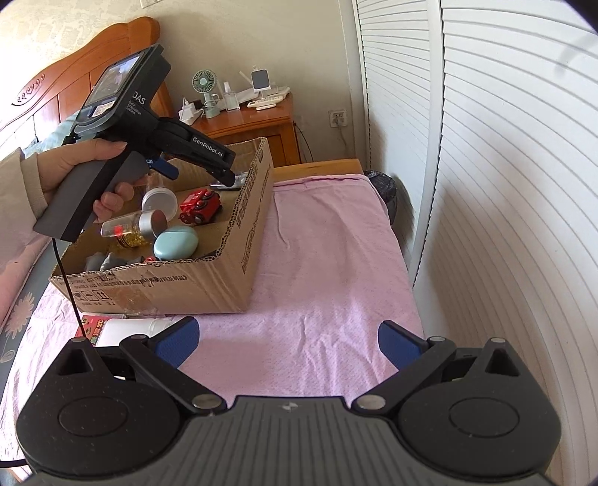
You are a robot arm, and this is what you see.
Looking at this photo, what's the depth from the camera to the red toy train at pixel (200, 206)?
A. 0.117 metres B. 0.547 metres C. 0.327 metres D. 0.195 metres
C.
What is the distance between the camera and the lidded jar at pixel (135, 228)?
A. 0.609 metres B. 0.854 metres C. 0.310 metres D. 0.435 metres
C.
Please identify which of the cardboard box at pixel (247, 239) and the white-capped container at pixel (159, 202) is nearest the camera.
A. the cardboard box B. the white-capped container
A.
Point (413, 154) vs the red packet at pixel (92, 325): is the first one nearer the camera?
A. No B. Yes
A.
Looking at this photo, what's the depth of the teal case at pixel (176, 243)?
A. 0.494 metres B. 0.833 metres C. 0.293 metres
C.
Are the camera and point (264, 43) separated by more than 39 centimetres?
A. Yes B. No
A.
